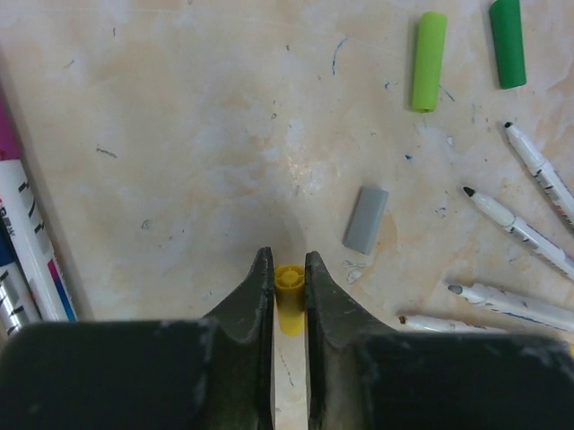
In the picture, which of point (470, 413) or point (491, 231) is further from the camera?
point (491, 231)

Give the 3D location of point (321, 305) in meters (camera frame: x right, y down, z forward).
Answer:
(0.008, 0.023, 0.088)

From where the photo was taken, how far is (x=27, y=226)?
11.7 centimetres

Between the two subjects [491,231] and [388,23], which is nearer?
[388,23]

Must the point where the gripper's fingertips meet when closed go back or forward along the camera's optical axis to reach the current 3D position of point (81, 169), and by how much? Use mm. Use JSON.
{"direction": "back", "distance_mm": 20}

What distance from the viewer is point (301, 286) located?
0.406 feet

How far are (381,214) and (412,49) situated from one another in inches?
3.11

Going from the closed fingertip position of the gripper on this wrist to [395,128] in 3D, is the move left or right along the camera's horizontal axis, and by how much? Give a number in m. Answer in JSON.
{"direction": "right", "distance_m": 0.049}

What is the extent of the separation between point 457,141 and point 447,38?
1.97 inches

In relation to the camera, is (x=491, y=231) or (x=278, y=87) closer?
(x=278, y=87)

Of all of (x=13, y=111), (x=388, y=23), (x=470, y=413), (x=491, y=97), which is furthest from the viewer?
(x=491, y=97)

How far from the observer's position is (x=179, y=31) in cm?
13.3

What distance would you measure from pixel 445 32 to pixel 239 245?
0.133 m

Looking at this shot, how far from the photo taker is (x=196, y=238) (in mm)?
145

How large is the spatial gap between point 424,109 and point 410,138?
14mm

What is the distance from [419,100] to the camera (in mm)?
160

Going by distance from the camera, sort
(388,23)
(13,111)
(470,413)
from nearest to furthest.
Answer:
1. (470,413)
2. (13,111)
3. (388,23)

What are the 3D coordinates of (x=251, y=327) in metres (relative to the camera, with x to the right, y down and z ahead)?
(-0.008, 0.023, 0.073)

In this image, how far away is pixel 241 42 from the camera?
5.53 inches

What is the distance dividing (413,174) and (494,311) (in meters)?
0.092

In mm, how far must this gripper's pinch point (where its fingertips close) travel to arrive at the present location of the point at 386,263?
53

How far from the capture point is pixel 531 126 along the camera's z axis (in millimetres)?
192

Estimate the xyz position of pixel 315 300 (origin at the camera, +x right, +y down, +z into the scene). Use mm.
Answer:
(6, 22, 92)

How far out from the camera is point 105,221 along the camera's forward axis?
0.134 metres

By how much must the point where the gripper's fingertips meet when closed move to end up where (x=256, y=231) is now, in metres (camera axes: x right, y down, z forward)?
(-0.016, -0.012, 0.003)

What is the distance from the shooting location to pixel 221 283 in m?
0.151

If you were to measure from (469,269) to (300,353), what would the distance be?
0.340 feet
